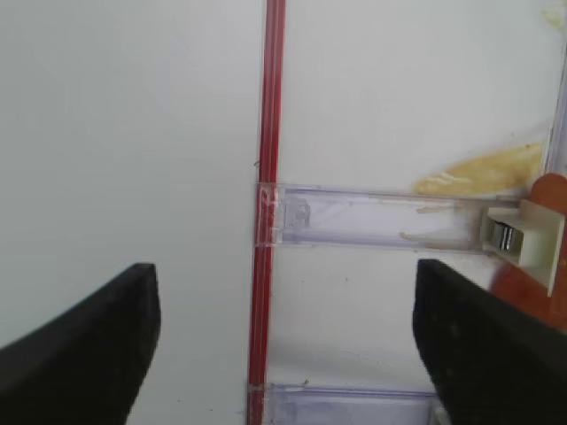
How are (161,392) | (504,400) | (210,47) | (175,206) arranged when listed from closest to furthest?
1. (504,400)
2. (210,47)
3. (175,206)
4. (161,392)

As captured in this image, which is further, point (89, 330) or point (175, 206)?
point (175, 206)

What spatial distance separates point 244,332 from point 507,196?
0.180m

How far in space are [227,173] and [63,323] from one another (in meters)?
0.174

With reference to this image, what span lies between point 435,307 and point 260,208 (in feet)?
0.538

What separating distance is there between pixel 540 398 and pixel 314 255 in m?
0.202

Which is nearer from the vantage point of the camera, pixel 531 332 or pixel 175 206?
pixel 531 332

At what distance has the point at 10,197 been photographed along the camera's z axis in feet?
0.845

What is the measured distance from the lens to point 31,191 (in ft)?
0.843

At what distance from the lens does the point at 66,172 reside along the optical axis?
254 millimetres

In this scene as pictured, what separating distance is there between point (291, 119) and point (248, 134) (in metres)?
0.026

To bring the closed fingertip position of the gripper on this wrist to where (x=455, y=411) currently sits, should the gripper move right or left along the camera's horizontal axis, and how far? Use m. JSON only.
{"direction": "right", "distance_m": 0.037}

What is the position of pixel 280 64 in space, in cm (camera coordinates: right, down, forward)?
(-0.2, -7.1, 24.1)

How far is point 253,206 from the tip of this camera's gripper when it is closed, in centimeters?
14.1

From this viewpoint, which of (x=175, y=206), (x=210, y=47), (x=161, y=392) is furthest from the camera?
(x=161, y=392)

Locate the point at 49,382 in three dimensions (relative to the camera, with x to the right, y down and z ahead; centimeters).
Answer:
(-3.6, 2.9, 6.7)

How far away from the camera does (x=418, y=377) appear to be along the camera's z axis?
0.933 feet

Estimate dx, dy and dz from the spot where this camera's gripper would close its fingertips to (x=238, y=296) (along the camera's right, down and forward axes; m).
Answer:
(-0.030, 0.037, 0.151)

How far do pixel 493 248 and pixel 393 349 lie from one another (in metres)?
0.090

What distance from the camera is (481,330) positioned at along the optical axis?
8.4 centimetres

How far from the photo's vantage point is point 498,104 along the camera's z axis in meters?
0.246

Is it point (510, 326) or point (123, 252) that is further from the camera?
point (123, 252)

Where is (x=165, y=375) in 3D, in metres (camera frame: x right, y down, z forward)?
(-0.078, 0.120, 0.285)

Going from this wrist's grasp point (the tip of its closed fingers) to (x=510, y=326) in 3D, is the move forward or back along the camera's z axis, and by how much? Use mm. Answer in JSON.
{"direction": "back", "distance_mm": 40}

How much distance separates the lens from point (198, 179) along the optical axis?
25.5 centimetres

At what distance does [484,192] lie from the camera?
25.7 centimetres

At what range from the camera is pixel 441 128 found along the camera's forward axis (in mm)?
249
